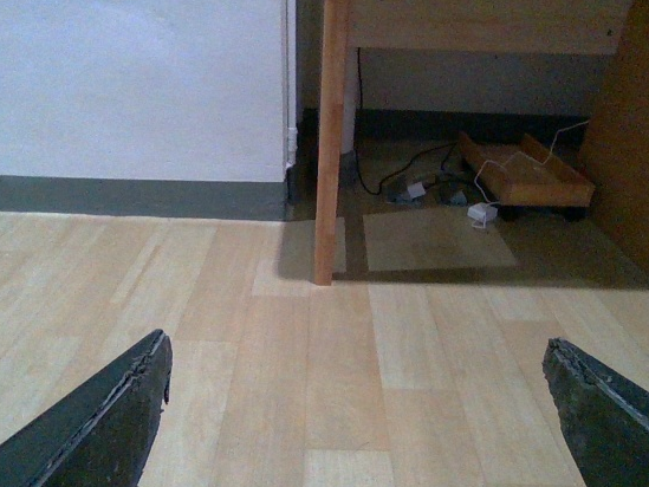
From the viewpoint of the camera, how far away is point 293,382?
0.775 m

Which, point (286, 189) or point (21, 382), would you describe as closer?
point (21, 382)

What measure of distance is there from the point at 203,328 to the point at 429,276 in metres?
0.494

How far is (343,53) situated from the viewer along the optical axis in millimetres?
780

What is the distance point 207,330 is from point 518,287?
654mm

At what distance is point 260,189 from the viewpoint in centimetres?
122.6

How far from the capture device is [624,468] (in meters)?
0.079

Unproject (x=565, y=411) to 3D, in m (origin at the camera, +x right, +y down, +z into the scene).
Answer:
(0.047, 0.033, 0.092)

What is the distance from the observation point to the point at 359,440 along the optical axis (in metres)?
0.680

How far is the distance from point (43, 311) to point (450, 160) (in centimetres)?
129.4

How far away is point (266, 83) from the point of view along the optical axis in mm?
1088

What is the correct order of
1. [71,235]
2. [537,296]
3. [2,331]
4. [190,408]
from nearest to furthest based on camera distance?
1. [190,408]
2. [2,331]
3. [537,296]
4. [71,235]

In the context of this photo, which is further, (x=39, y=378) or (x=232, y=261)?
(x=232, y=261)

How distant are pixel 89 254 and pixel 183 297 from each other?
302 mm

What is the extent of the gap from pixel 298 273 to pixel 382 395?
368 mm

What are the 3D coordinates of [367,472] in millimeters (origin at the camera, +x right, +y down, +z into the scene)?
(58, 312, 637)

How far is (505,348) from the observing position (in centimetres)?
85.5

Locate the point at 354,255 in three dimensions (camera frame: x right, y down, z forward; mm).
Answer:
(69, 29, 1107)

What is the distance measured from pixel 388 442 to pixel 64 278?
2.501 ft

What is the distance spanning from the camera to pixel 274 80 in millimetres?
1086

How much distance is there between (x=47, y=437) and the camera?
0.217 ft

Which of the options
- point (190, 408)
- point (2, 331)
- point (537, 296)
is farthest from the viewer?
point (537, 296)

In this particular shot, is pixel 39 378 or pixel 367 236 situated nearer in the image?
pixel 39 378
